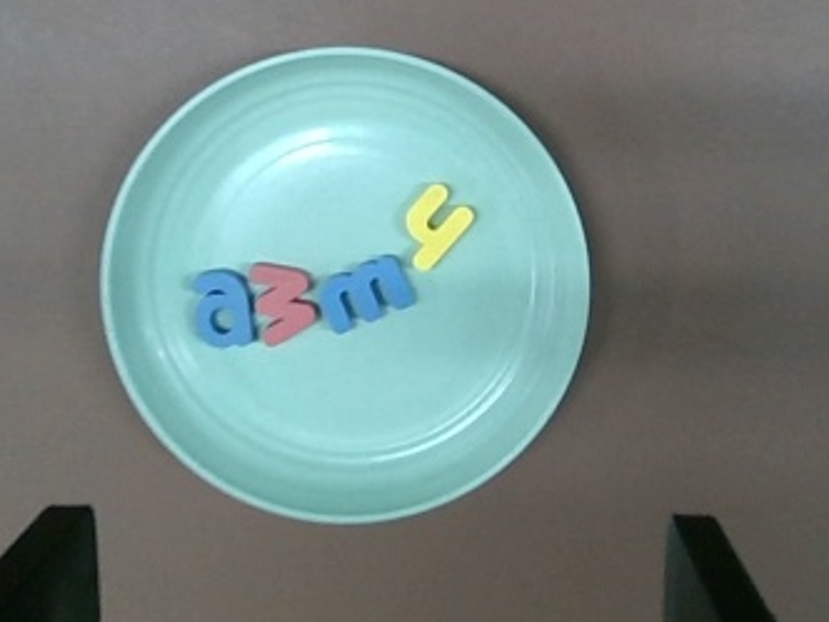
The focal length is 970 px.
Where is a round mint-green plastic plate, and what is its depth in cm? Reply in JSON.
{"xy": [300, 161], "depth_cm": 40.8}
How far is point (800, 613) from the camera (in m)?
0.450
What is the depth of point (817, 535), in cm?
44.4
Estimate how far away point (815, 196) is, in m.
0.422
